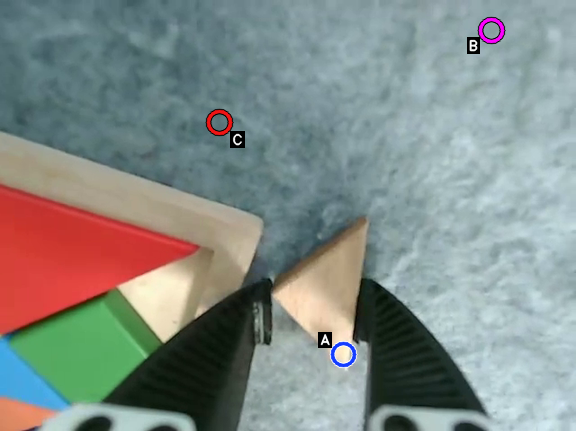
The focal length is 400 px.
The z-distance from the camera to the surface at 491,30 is 8.9 centimetres.
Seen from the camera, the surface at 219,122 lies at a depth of 9.9 centimetres.
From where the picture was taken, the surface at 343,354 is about 11.7 centimetres away.
